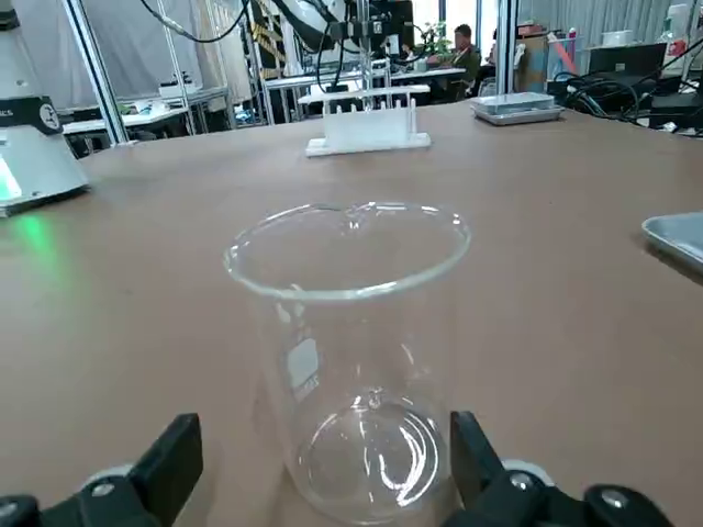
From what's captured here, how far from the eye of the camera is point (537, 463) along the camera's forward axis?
164mm

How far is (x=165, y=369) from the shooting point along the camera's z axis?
0.245m

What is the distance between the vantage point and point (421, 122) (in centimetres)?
99.8

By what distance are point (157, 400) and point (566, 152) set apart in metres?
0.600

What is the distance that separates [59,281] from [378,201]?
0.325m

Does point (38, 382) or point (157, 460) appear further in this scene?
point (38, 382)

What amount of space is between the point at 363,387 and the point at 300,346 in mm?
44

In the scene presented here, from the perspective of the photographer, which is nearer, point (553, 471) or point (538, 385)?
point (553, 471)

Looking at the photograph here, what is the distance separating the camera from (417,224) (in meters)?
0.396

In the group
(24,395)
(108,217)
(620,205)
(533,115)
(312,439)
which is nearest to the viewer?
(312,439)

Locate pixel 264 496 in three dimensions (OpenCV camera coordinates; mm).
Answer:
(-35, 90, 165)

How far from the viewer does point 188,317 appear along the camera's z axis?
0.295 meters

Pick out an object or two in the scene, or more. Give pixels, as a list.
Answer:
- beaker (348, 356)

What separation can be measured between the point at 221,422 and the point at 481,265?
0.694ft

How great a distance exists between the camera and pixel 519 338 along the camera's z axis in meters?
0.234

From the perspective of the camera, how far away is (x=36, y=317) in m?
0.321

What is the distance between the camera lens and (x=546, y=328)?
24.0 centimetres

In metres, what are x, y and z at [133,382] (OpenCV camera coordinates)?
(-0.123, 0.066, 0.236)
